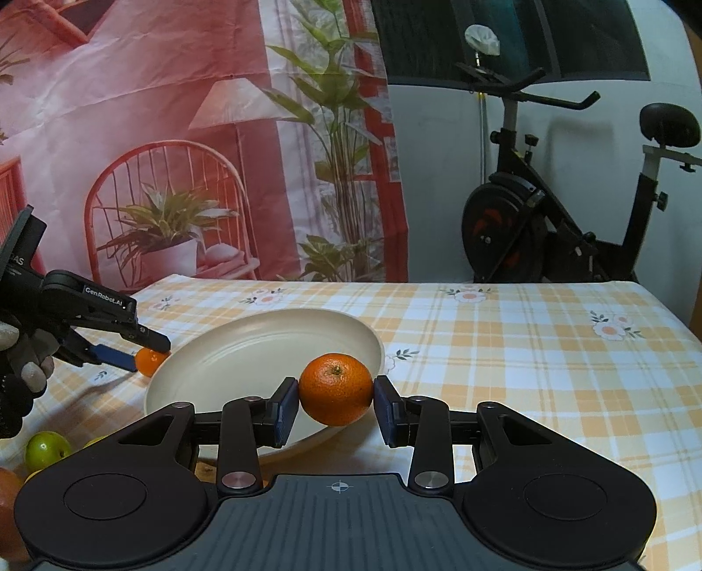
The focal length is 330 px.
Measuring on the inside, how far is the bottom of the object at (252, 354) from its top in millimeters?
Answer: roughly 21 millimeters
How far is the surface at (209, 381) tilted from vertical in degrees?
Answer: roughly 86 degrees
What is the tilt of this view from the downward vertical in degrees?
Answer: roughly 69 degrees
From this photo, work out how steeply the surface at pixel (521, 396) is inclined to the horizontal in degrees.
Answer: roughly 0 degrees
